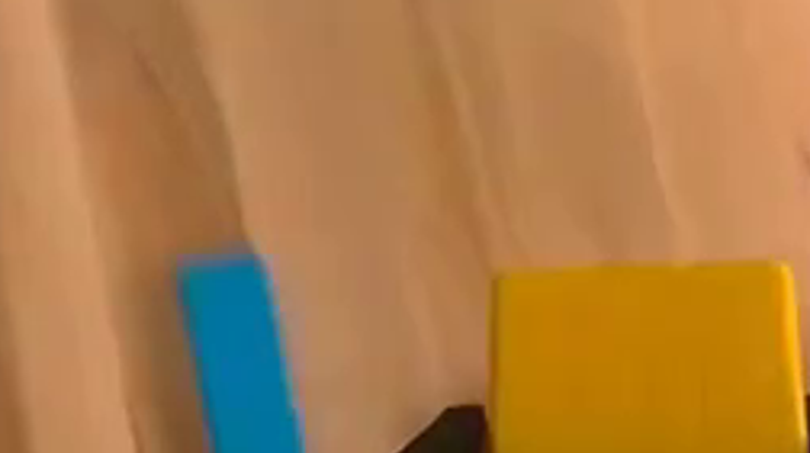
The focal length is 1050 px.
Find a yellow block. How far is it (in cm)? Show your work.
Location: (647, 428)
Edges: (490, 443), (808, 435)
Size in pixels = sqrt((808 - 490)**2 + (443 - 435)**2) = 318 px
Physical size ~ 2.9 cm
Distance from the camera = focal length * physical size / size in pixels = 1050 * 2.9 / 318 = 9.6 cm
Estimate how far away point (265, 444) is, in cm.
30.1
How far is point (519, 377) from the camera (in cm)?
9.8
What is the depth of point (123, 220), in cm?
31.4
